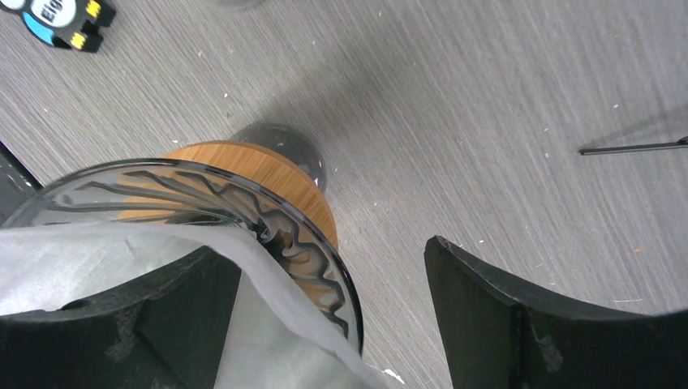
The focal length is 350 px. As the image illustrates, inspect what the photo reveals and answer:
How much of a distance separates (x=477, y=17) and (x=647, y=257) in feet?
0.902

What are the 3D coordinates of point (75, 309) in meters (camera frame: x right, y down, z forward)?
(-0.053, 0.022, 0.069)

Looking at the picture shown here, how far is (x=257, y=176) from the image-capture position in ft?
0.478

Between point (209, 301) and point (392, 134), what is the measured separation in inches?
8.27

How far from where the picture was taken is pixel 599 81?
0.277m

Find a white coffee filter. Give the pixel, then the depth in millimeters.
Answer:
(96, 259), 105 millimeters

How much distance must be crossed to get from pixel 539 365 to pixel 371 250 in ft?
0.821

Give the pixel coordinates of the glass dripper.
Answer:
[244, 203]

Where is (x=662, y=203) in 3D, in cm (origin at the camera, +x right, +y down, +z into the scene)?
(28.8, 0.4, 31.0)

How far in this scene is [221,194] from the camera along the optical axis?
98 mm

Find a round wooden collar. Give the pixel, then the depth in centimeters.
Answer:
(244, 159), 14.4 centimeters

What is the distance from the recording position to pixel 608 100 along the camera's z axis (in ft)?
0.923

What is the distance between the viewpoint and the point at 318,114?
0.278 meters

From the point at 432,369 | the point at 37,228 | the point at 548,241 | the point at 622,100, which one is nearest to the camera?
the point at 37,228

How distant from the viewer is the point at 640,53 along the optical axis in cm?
27.1

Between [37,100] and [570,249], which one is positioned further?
[570,249]

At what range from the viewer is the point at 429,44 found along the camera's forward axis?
0.265 metres

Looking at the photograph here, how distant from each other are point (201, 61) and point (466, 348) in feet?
0.857

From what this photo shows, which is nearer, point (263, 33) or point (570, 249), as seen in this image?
point (263, 33)

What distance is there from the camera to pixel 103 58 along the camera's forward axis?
0.261 meters
